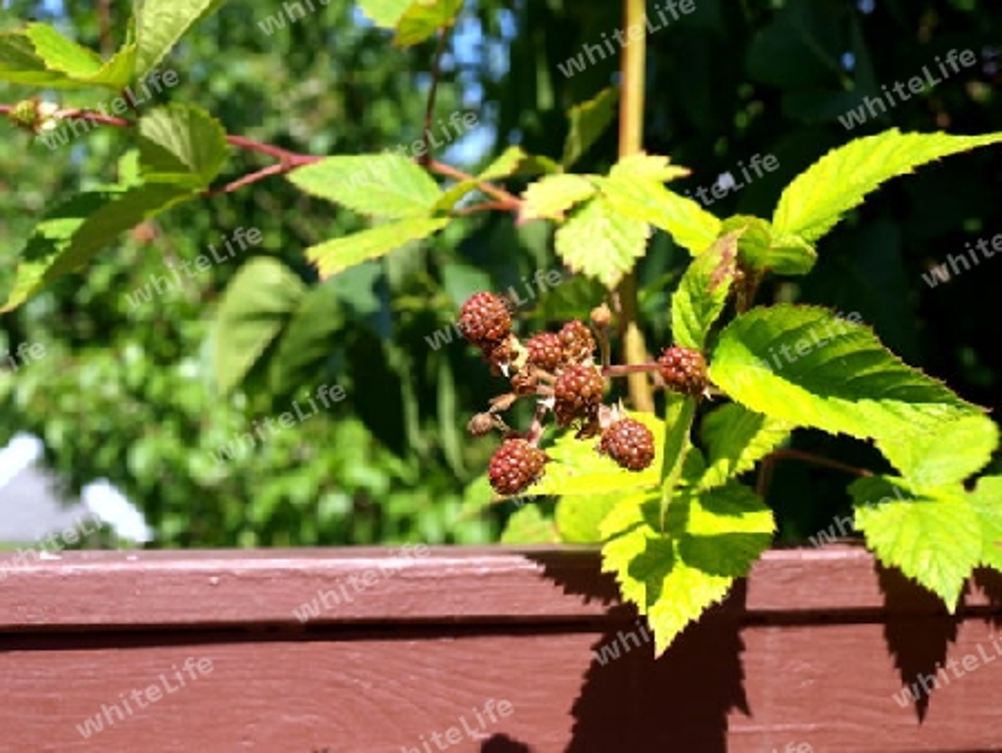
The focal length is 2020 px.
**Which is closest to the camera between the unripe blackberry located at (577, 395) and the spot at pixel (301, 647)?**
The unripe blackberry located at (577, 395).

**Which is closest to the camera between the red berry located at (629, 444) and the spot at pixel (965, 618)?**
The red berry located at (629, 444).

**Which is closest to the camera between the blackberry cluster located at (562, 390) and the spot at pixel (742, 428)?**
The blackberry cluster located at (562, 390).

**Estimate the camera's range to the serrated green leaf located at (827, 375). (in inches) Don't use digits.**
Twenty inches.

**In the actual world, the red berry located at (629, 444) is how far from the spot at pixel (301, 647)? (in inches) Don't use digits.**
Five inches.

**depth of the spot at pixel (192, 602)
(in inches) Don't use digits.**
Twenty-two inches.

